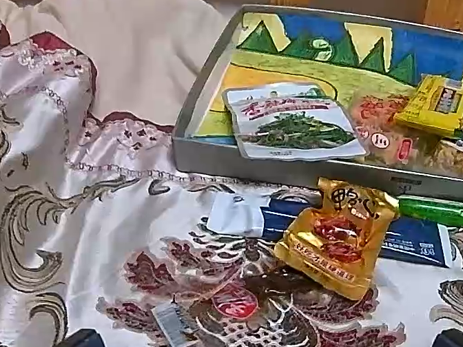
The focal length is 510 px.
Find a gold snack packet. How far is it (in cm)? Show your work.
Position in the image: (332, 244)
Endpoints: (300, 213), (379, 252)
Size in pixels = √((379 − 300)² + (252 − 213)²) = 88 px
Actual size ≈ 5.7 cm
Distance = focal length × actual size / size in pixels = 510 × 5.7 / 88 = 33.0 cm
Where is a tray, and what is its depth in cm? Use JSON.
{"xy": [340, 42], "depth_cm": 53.2}
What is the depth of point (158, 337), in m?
0.265
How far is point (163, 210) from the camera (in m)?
0.355
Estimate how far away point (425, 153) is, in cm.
38.7
